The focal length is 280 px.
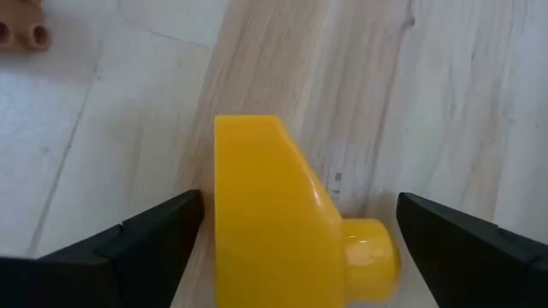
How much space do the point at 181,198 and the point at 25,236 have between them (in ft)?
0.177

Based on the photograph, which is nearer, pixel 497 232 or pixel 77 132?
pixel 497 232

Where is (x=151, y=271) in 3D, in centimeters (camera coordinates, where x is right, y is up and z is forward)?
(-3.1, -2.9, 6.9)

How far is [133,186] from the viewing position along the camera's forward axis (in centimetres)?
9.1

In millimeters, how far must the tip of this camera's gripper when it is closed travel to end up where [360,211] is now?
24

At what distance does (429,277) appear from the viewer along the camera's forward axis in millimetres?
85

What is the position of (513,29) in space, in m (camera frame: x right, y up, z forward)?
(0.086, 0.045, 0.099)

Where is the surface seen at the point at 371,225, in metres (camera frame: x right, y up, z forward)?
(0.031, -0.022, 0.087)

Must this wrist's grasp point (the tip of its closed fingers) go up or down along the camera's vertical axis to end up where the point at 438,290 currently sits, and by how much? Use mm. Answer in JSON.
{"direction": "down", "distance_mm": 22}

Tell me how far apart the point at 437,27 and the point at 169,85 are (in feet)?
0.315

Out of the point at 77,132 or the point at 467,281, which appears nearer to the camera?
the point at 467,281

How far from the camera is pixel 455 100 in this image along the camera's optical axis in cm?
9.7

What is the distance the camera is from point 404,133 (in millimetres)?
96

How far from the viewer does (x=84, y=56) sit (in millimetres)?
92

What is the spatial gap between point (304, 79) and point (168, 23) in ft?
0.164

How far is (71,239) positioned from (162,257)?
0.039 metres

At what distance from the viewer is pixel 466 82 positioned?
98 millimetres

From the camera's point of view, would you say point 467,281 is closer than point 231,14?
Yes

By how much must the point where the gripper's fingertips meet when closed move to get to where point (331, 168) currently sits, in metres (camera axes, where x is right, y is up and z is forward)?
(0.009, 0.014, -0.015)

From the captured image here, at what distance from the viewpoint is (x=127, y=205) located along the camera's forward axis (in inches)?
3.56

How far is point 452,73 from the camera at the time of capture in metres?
0.097

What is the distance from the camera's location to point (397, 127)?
0.096 metres

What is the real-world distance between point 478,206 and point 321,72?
0.072 m

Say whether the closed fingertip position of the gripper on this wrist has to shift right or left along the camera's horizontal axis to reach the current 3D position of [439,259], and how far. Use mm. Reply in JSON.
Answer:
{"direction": "right", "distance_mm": 37}

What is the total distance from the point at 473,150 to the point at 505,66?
0.108 ft
